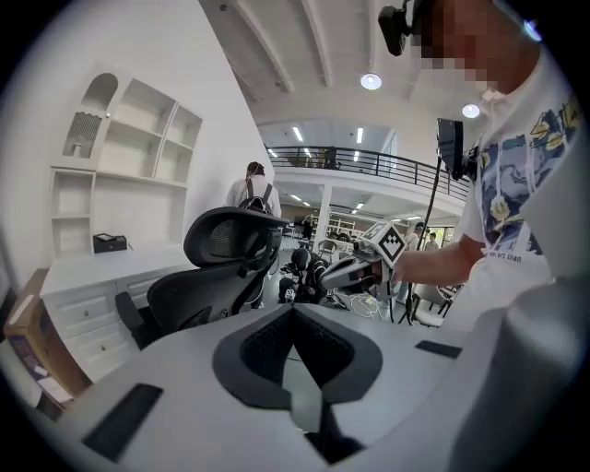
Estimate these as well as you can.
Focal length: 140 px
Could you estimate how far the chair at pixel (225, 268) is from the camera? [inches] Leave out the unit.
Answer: 12.5
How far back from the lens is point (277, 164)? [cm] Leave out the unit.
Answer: 511.2
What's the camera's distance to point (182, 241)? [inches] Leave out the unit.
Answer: 40.1
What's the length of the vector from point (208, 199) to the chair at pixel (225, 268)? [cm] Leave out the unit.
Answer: 126.5
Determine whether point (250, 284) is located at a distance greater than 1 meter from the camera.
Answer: no
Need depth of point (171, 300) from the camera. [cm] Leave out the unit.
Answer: 23.6
